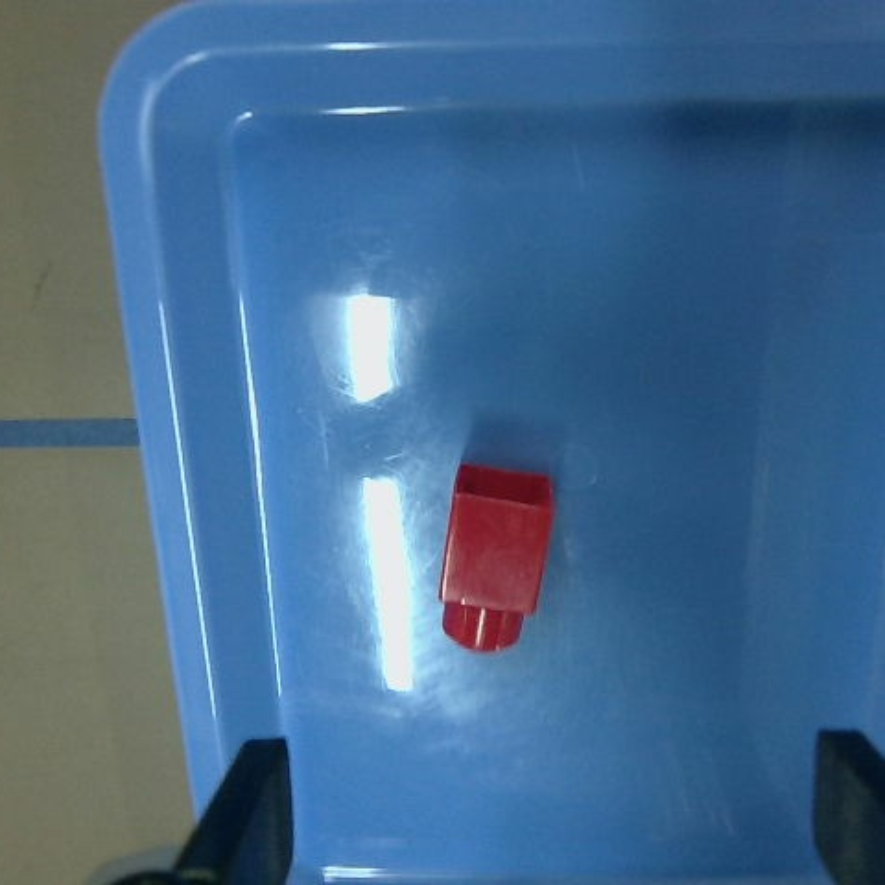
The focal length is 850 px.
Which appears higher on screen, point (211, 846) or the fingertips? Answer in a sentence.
The fingertips are higher in the frame.

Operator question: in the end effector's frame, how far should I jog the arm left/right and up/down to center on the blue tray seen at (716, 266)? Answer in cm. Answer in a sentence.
Aligning the claw with the blue tray seen at (716, 266) in the end effector's frame takes 6 centimeters to the right and 10 centimeters up.

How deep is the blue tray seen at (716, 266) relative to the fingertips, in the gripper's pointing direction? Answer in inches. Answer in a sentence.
The approach-axis offset between the TCP and the blue tray seen at (716, 266) is 4 inches.

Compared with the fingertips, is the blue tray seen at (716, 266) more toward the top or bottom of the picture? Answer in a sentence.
The blue tray seen at (716, 266) is closer to the top edge than the fingertips.

